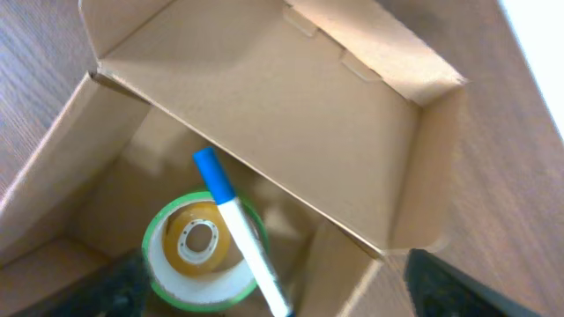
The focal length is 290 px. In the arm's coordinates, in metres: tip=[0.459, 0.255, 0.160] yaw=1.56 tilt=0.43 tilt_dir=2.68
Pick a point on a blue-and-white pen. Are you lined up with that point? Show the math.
Blue-and-white pen: pixel (214, 176)
Spot straight below the gripper: (244, 188)
Offset right in the image ~ -0.023 m
Offset up in the image ~ 0.018 m
Image right, in the arm's axes = (cos(yaw), sin(yaw)) = (cos(1.56), sin(1.56)) = (0.011, 1.000)
Image up, in the arm's axes = (-sin(yaw), cos(yaw)) = (-1.000, 0.011)
Move = offset right * image right + offset up * image up = -0.023 * (0.011, 1.000) + 0.018 * (-1.000, 0.011) = (-0.018, -0.023) m
New position = tip + move = (0.459, 0.255) + (-0.018, -0.023) = (0.441, 0.232) m
Distance to move = sqrt((-0.018)**2 + (-0.023)**2) = 0.029 m
Lined up (within 0.02 m)? 0.029 >= 0.02, so no
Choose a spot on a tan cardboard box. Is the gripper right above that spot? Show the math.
Tan cardboard box: pixel (300, 83)
Spot straight below the gripper: (244, 188)
Offset right in the image ~ 0.033 m
Offset up in the image ~ 0.079 m
Image right, in the arm's axes = (cos(yaw), sin(yaw)) = (cos(1.56), sin(1.56)) = (0.011, 1.000)
Image up, in the arm's axes = (-sin(yaw), cos(yaw)) = (-1.000, 0.011)
Move = offset right * image right + offset up * image up = 0.033 * (0.011, 1.000) + 0.079 * (-1.000, 0.011) = (-0.079, 0.034) m
New position = tip + move = (0.459, 0.255) + (-0.079, 0.034) = (0.380, 0.289) m
Distance to move = sqrt((-0.079)**2 + 0.034**2) = 0.086 m
Lined up (within 0.02 m)? 0.086 >= 0.02, so no
